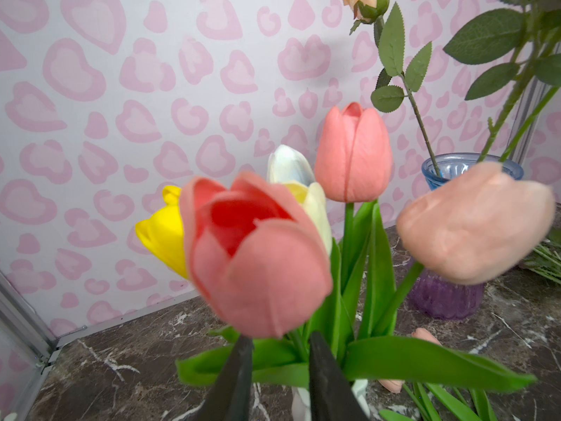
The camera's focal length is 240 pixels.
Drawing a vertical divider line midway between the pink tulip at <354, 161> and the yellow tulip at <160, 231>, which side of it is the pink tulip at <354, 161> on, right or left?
right
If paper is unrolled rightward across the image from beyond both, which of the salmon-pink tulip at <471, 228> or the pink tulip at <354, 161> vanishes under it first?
the pink tulip
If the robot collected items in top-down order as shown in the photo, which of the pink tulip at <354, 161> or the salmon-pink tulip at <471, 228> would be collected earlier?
the pink tulip
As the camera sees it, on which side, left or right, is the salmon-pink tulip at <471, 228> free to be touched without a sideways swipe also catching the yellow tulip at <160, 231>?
right
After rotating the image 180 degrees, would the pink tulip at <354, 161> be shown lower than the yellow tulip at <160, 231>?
yes
